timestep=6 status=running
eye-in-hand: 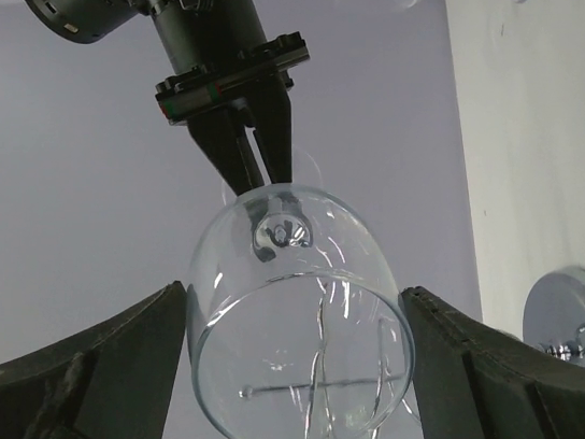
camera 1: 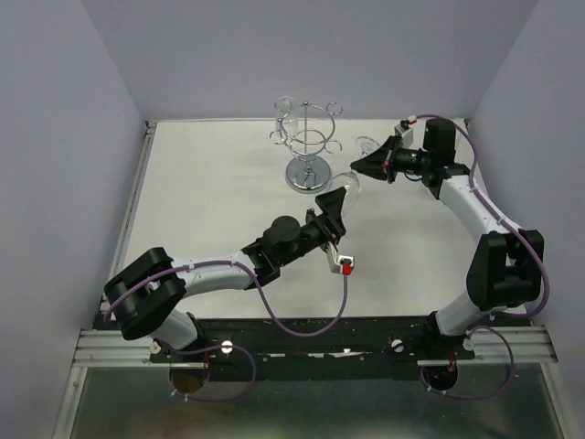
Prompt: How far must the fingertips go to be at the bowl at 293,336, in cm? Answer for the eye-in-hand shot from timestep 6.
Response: 2.4 centimeters

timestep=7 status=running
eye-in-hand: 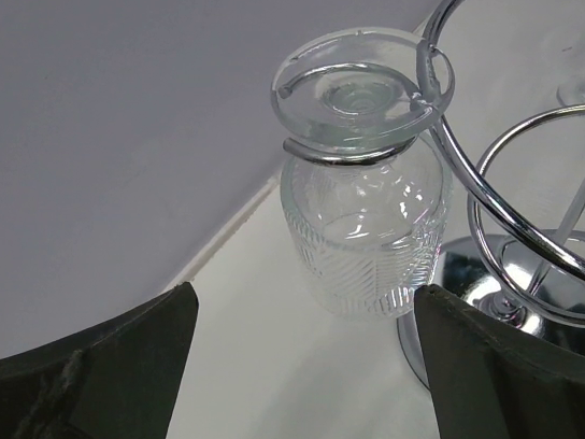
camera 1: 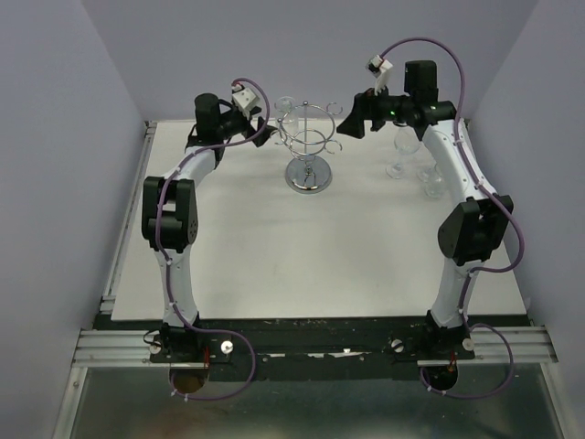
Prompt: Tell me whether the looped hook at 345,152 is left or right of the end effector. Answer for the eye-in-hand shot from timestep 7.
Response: Right

